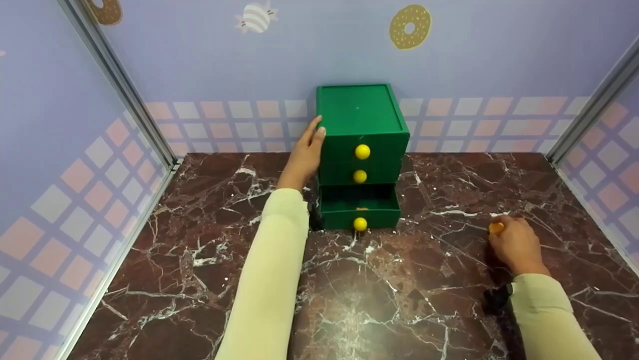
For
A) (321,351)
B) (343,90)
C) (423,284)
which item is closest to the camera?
(321,351)

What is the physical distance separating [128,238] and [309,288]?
1.703 feet

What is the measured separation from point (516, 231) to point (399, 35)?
0.479 meters

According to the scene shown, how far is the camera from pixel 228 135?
0.792m

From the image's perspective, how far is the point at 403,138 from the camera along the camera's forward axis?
53.6 cm

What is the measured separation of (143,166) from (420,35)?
2.643ft

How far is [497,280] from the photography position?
54.1 cm

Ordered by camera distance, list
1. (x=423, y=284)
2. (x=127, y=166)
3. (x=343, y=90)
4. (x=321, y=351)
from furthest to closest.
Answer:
(x=127, y=166) → (x=343, y=90) → (x=423, y=284) → (x=321, y=351)

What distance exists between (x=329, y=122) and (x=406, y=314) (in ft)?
1.363

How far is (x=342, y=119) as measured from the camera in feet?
1.879

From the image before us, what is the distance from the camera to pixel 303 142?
51.8 cm

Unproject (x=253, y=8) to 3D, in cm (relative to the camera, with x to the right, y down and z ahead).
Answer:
(-14.6, -37.5, 55.7)

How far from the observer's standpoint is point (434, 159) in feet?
2.605

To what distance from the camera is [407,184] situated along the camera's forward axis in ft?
2.383

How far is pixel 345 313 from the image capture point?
508mm

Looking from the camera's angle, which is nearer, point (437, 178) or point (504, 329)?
point (504, 329)

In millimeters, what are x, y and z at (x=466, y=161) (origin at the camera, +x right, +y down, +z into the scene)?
(433, -72, 786)

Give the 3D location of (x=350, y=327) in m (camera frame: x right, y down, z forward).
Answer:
(0.053, 0.267, 0.491)

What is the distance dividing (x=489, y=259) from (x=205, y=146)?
32.70 inches

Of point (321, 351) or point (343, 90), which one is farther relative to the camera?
point (343, 90)

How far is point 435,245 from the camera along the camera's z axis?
0.600 metres

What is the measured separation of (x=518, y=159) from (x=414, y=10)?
1.762 ft

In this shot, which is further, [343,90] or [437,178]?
[437,178]
